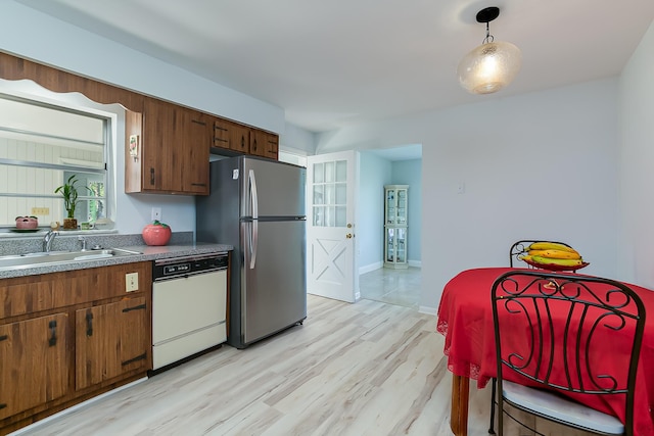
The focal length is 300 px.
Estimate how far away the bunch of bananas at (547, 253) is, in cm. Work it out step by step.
Edge pixels: (519, 255), (583, 261)
Physical size ≈ 34.9 cm
Size in the image = √((583 − 519)² + (261 − 255)²) = 64 px
Distance = focal length × physical size ÷ size in the image = 300 × 34.9 ÷ 64 = 163.6 cm
